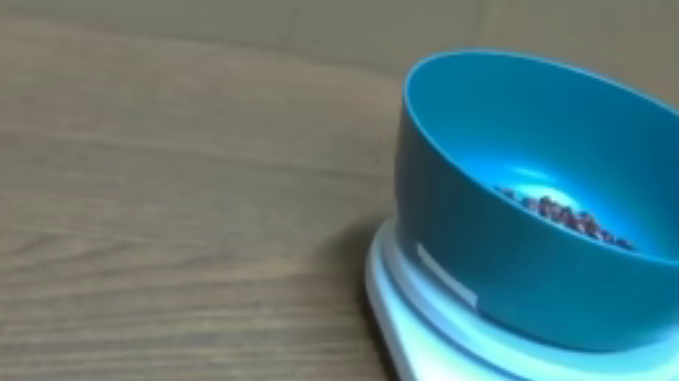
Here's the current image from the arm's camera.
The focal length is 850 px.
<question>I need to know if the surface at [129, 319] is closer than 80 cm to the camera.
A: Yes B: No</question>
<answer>A</answer>
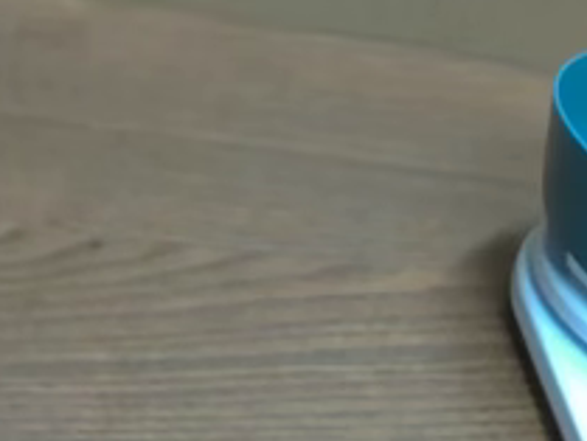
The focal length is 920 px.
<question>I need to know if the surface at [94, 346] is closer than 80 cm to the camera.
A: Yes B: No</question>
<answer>A</answer>
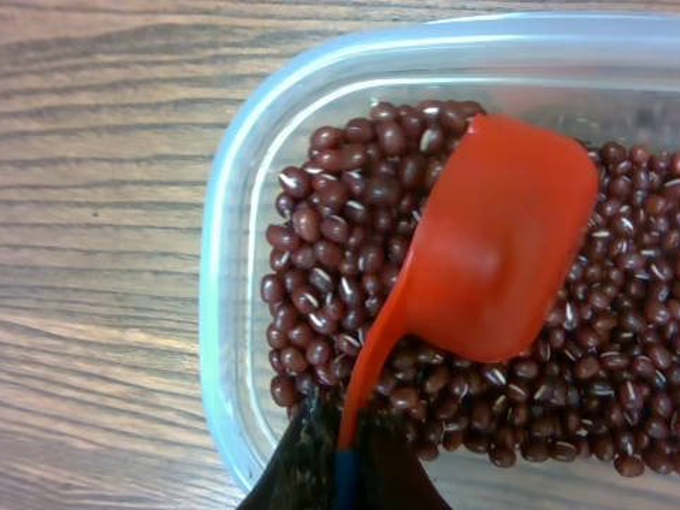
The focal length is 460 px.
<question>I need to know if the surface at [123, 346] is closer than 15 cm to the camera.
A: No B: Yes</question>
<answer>A</answer>
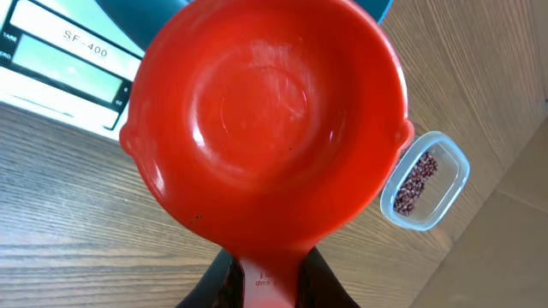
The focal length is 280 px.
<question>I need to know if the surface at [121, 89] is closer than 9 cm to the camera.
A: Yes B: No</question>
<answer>B</answer>
